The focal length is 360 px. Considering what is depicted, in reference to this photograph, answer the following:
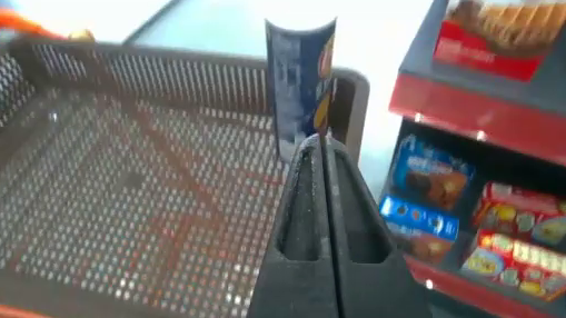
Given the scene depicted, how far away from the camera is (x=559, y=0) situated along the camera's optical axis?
0.292 meters

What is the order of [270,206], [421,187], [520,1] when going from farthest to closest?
[421,187]
[270,206]
[520,1]

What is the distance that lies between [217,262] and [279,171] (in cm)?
13.5

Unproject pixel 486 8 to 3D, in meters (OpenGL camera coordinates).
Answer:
(0.182, 0.135, -0.324)

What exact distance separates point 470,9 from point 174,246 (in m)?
0.387

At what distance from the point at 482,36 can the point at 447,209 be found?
0.459 metres

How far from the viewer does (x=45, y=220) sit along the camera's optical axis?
442 mm

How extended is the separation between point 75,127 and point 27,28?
0.176 metres

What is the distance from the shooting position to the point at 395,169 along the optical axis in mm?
750

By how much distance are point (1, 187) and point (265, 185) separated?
34.5cm

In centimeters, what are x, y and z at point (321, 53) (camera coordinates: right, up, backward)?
(3.5, 9.4, -32.8)

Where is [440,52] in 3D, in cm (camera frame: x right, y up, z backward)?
(16.4, 11.0, -37.6)

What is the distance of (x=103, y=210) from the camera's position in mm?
445

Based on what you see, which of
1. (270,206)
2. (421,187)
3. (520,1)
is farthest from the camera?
(421,187)

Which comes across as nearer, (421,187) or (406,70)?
(406,70)

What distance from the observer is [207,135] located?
506 mm

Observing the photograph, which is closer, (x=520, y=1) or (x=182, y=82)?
(x=520, y=1)

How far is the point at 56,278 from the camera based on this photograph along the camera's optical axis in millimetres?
397

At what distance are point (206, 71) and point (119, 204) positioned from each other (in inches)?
8.09

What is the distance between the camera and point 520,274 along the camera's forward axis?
58.9cm

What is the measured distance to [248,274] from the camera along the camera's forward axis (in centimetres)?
38.6

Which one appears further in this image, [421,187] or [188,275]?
[421,187]

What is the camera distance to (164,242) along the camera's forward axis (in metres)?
0.416
